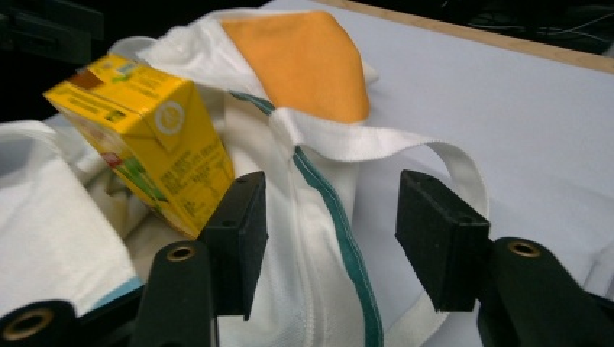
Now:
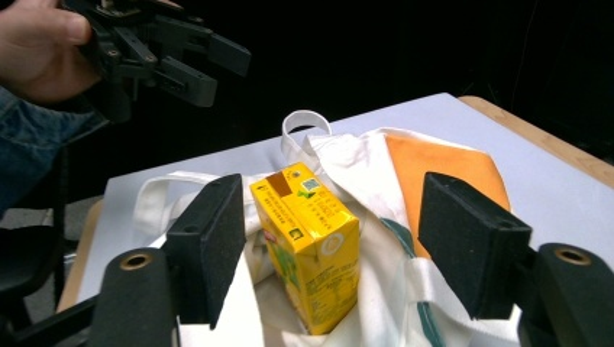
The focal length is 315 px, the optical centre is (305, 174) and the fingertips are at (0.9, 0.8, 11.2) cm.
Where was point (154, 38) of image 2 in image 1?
out of view
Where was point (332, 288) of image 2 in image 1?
[202, 181]
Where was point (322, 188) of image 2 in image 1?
[142, 68]
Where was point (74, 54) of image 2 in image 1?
out of view
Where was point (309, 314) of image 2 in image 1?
[188, 221]
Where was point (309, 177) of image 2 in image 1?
[123, 61]
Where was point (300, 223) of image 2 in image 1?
[119, 106]
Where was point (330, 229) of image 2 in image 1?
[159, 98]
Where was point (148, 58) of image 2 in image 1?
out of view
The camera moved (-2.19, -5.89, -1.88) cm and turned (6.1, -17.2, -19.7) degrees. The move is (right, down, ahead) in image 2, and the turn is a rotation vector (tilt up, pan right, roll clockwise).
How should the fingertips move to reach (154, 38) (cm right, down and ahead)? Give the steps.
In image 1: out of view, so can't triangulate
Depth ≈ 27.4 cm
Right of the camera ≈ -13.3 cm
Down from the camera ≈ -12.0 cm
From the fingertips = (right, down, depth) - fingertips = (-13.3, -12.0, 27.4) - (0.9, 0.8, 11.2) = (-14.2, -12.8, 16.2) cm
Between the fingers? no
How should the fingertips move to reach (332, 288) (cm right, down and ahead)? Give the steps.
In image 1: (202, 181)
Lens distortion: small
Without the rotation = (202, 181) rotated by (-6.1, 17.2, 19.7) degrees = (296, 195)
Disparity in y = 195 - 288 = -93 px
Pixels from centre = 195 - 174 = 21 px
Depth = (focal length * move down - pixels from centre * move ahead) / disparity = (315 * (-5.89) - 21 * (-1.88)) / (-93) = (-1855.35 - (-39.48)) / (-93) = -1815.87 / (-93) = 19.5 cm
Right of the camera = (x - centre x) * depth / focal length = (332 - 305) * 19.5 / 315 = 1.7 cm
Down from the camera = (y - centre y) * depth / focal length = (288 - 174) * 19.5 / 315 = 7.1 cm
From the fingertips = (right, down, depth) - fingertips = (1.7, 7.1, 19.5) - (0.9, 0.8, 11.2) = (0.8, 6.3, 8.3) cm
Between the fingers? no
